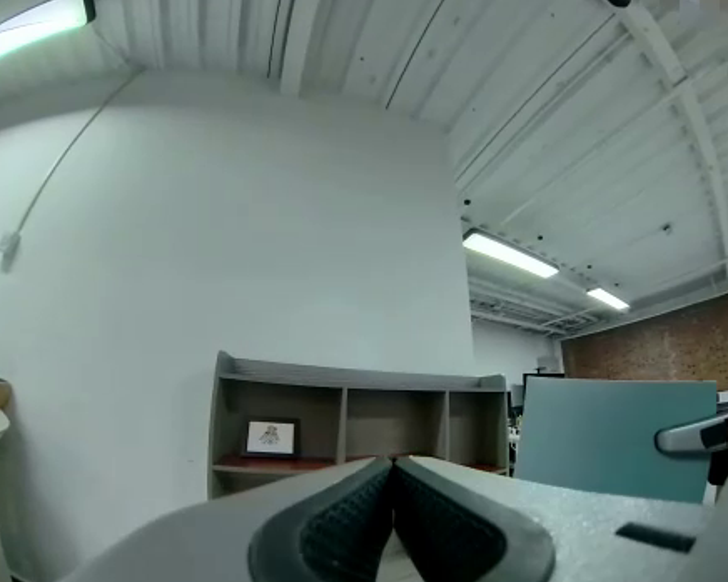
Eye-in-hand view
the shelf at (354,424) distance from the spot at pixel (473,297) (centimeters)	358.2
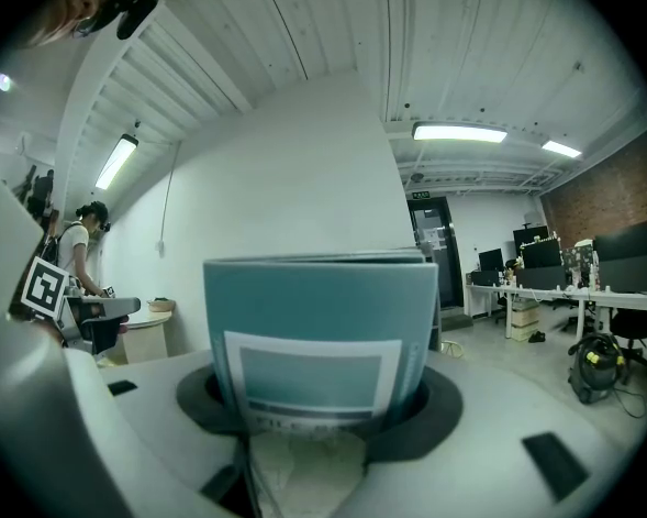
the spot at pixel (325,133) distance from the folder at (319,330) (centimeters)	114.3
